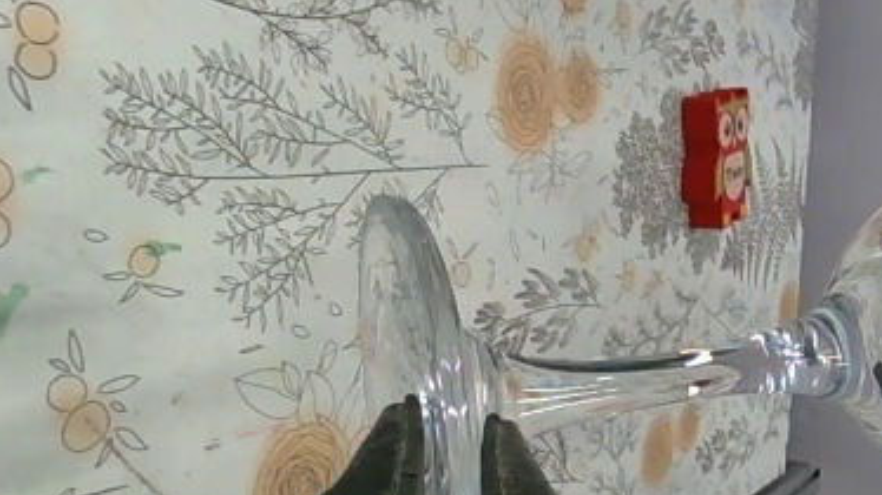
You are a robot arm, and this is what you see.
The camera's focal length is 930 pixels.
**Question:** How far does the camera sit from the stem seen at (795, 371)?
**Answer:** 16.9 cm

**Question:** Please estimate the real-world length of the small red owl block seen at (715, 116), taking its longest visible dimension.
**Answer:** 7.1 cm

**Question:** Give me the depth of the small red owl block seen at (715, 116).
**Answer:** 46.5 cm

